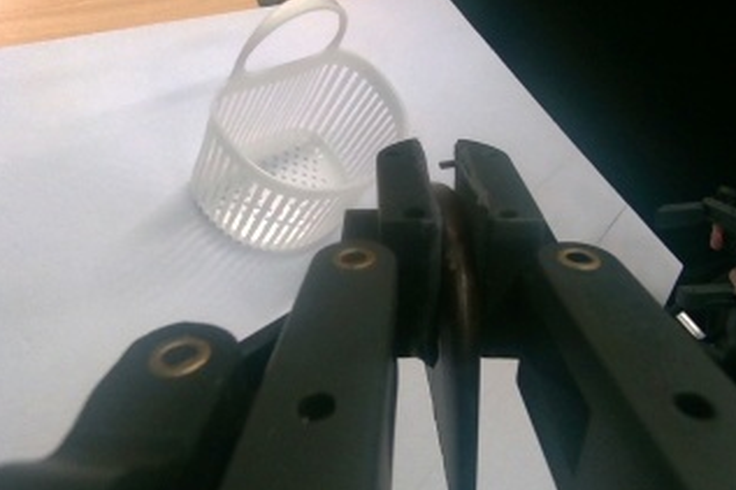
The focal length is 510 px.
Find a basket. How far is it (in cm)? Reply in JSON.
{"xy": [307, 114], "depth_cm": 39.6}
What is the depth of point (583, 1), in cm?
66.1
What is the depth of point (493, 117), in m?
0.585
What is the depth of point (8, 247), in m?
0.272
